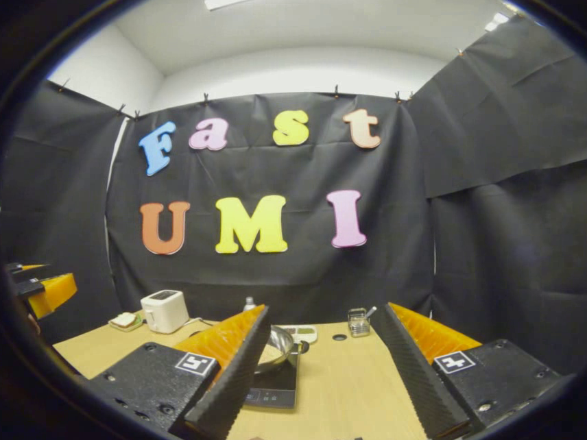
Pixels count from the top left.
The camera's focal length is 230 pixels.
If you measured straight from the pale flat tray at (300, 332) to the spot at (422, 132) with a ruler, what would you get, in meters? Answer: Estimated: 1.272 m.
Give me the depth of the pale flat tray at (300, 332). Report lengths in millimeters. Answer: The pale flat tray at (300, 332) sits about 780 mm away.
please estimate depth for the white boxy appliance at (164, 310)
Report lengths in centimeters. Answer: Maybe 70.9 cm.
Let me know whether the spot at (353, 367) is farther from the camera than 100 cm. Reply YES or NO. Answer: NO
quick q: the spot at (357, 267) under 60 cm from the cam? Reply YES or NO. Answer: NO
